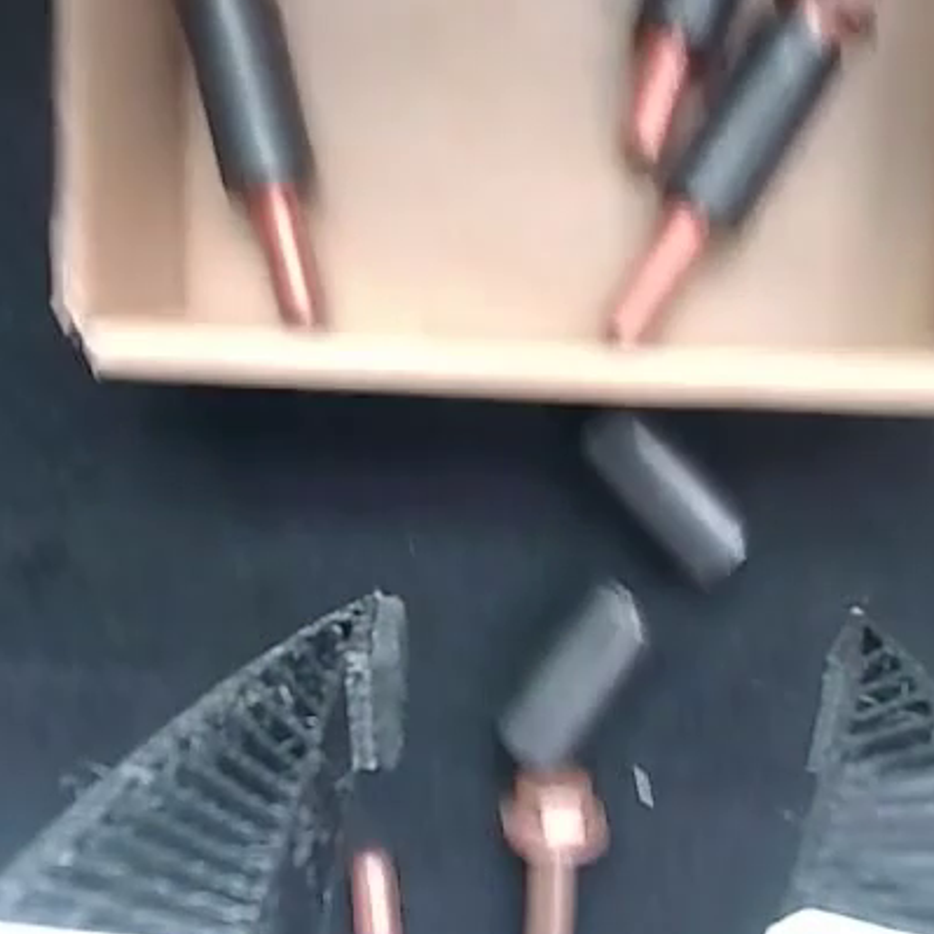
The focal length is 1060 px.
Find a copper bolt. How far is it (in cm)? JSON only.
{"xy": [553, 820], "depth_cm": 20.8}
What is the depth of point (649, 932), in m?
0.226
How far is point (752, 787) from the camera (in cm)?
22.0
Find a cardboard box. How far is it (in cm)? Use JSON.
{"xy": [459, 47], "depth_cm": 20.6}
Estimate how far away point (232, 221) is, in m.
0.210
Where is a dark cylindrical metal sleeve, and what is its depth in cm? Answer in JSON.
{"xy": [783, 73], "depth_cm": 18.3}
